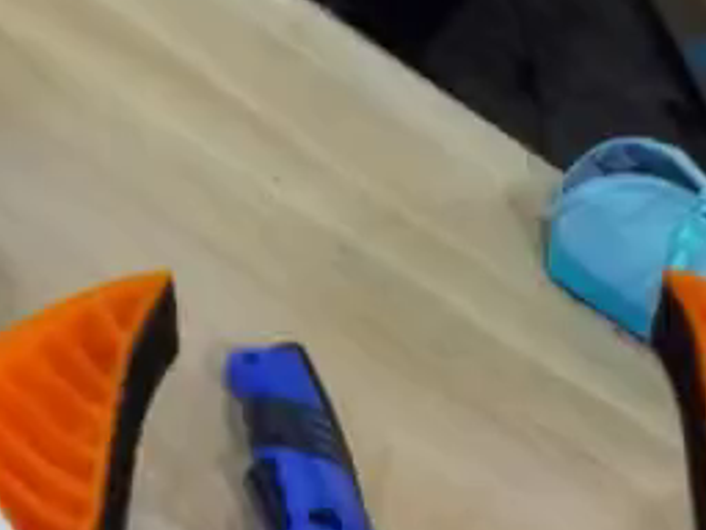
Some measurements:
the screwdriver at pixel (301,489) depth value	49 cm.
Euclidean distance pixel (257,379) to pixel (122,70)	20 cm.
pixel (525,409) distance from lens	60 cm.
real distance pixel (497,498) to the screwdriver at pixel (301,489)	14 cm.
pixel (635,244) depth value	60 cm.
